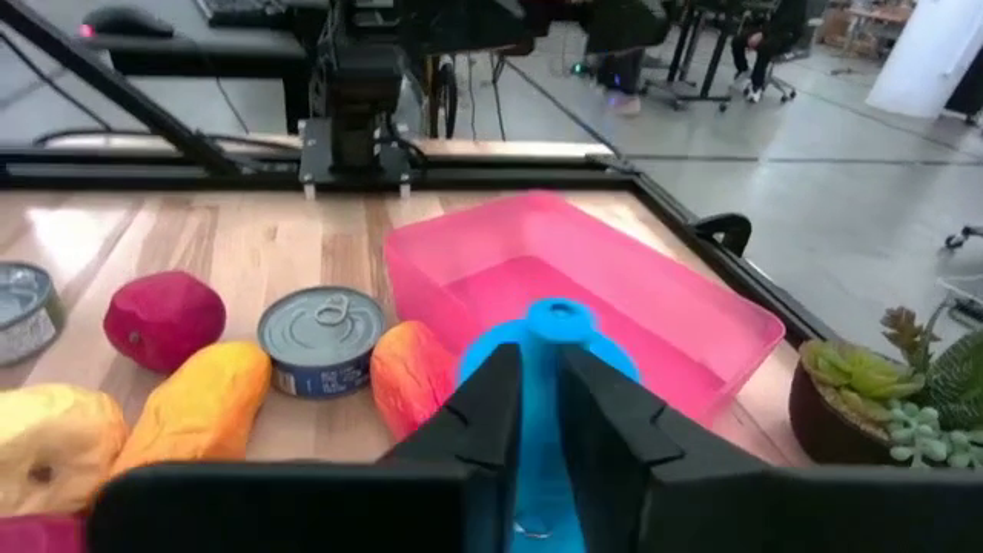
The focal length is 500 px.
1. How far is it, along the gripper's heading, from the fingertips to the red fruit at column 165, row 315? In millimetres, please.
184 millimetres
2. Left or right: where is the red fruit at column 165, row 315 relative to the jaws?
left
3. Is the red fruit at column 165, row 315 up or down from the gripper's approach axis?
down
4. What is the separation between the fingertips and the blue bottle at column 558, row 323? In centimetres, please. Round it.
1 centimetre
